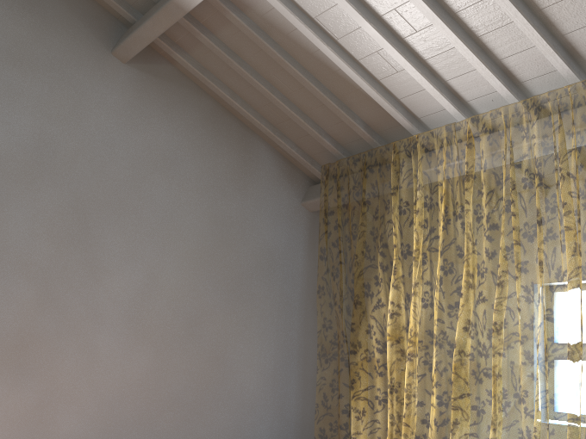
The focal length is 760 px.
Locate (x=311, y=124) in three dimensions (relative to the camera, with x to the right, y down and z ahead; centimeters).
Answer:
(14, -73, 590)

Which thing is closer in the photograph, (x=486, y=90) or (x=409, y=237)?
(x=486, y=90)

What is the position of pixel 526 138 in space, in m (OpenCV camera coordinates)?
(3.74, -1.30, 12.37)

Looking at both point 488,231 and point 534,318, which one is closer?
point 534,318

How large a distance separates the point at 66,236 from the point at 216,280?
1.24m

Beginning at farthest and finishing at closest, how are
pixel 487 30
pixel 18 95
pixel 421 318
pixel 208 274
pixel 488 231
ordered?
pixel 421 318 > pixel 488 231 > pixel 208 274 > pixel 18 95 > pixel 487 30

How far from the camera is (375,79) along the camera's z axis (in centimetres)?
517

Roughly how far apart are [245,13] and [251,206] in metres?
1.72

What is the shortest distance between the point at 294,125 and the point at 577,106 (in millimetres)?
7821

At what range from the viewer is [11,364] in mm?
5096

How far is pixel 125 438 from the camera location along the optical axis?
17.9ft

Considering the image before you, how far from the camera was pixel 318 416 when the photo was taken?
53.0 feet

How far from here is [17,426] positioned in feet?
16.6

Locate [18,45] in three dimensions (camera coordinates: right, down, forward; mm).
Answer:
(-1942, -1232, 5431)

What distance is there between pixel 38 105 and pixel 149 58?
98 centimetres

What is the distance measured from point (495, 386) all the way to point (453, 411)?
202cm

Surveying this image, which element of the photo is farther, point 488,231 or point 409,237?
point 409,237

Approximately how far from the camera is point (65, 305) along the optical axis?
5355mm

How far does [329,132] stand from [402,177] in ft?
29.0

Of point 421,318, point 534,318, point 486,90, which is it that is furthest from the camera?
point 421,318

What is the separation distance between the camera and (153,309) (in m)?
5.72

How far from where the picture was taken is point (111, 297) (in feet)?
18.2

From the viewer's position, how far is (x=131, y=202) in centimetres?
574
